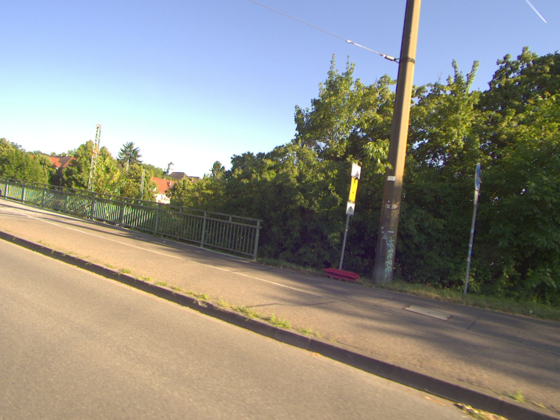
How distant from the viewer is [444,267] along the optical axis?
9.34 metres

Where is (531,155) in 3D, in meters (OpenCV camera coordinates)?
(6.04, -1.25, 8.14)

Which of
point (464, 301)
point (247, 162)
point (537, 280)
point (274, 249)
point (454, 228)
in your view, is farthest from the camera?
point (247, 162)

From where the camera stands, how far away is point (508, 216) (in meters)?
9.81

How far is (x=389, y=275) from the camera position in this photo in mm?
9002

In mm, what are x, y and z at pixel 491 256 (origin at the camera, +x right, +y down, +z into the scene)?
(5829, 1224, 9288)

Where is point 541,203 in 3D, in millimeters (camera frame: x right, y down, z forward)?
(6140, -153, 7929)

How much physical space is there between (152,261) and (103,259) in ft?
3.31

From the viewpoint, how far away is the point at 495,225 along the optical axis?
28.6ft

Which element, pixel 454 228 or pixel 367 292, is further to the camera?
pixel 454 228

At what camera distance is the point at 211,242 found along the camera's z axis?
12.2 metres

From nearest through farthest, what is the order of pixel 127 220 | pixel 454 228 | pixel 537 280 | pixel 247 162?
pixel 537 280, pixel 454 228, pixel 247 162, pixel 127 220

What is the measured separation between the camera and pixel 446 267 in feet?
30.4

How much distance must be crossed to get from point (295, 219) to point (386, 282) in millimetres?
3208

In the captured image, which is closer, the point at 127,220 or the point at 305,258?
the point at 305,258

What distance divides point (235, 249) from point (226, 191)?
10.1ft

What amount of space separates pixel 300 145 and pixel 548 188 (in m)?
7.12

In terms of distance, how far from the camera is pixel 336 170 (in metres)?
9.79

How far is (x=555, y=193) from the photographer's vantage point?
7.67 meters

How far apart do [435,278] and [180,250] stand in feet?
24.6

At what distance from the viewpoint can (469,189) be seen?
9.54m

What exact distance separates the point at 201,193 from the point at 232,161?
7.54 ft
